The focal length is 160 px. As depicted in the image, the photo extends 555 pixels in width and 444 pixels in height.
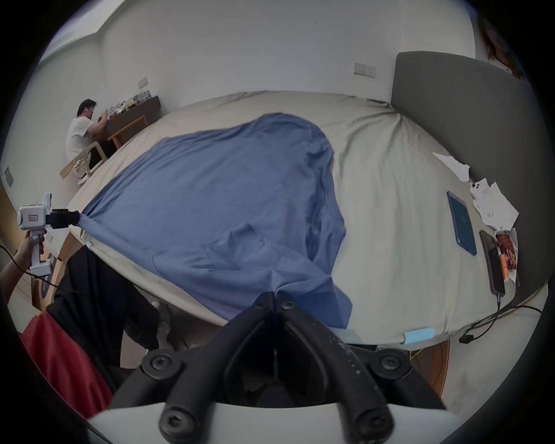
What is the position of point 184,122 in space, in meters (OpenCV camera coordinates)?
(-0.501, -0.536, 0.688)

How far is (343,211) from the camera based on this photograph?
0.241m

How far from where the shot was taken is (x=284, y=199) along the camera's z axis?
0.258 meters

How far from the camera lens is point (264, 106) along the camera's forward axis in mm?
685

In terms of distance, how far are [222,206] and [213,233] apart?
0.055 metres

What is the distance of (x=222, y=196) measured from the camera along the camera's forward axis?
0.275 metres

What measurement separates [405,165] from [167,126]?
115.3 centimetres

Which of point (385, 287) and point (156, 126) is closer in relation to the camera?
point (385, 287)

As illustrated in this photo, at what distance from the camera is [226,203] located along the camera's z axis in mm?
263

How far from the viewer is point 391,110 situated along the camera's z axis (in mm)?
742

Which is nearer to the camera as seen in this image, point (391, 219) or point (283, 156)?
point (391, 219)

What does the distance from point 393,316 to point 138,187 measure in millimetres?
587

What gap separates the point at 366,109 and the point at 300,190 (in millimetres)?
822

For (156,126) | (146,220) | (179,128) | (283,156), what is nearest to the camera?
(146,220)

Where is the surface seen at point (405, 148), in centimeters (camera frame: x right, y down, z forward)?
(40.9, -23.7, 38.3)

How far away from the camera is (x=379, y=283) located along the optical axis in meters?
0.168

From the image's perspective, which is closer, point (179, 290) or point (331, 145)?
point (179, 290)

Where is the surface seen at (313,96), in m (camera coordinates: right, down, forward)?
(0.231, -0.819, 0.850)

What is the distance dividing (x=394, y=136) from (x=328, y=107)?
37.6cm

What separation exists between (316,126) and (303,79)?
102.1 cm

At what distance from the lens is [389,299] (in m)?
0.154

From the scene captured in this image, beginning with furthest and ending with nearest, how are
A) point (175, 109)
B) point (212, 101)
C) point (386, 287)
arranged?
point (175, 109) > point (212, 101) > point (386, 287)

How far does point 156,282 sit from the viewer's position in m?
0.176
